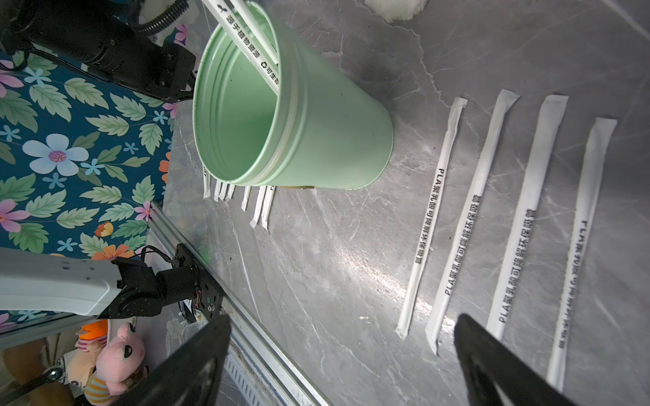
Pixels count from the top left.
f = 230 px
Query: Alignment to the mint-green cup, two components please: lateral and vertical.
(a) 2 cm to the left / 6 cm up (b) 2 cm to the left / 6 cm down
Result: (a) 2 cm to the left / 6 cm up
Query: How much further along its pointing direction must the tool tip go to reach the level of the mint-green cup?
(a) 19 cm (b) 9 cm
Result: (b) 9 cm
